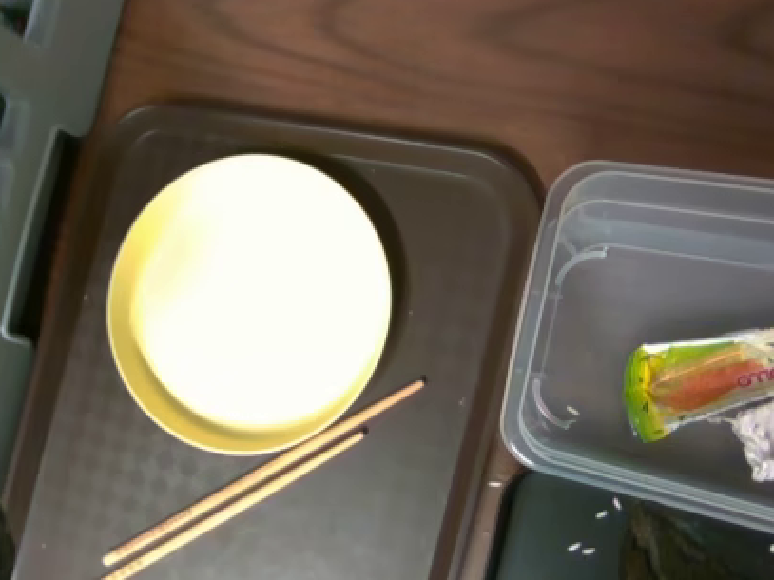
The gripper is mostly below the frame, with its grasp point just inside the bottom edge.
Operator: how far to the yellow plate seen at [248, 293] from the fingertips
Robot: Around 315 mm, I'd say.
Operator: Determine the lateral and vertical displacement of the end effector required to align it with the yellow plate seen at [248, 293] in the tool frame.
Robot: You'd move 41 mm to the left and 76 mm down.
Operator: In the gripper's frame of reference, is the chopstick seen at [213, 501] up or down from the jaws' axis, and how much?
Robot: The up/down move of the end effector in its own frame that lines it up with the chopstick seen at [213, 501] is 195 mm down.
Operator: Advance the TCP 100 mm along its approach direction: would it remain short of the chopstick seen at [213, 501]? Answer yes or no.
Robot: yes
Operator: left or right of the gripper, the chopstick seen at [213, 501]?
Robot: I'm going with left.
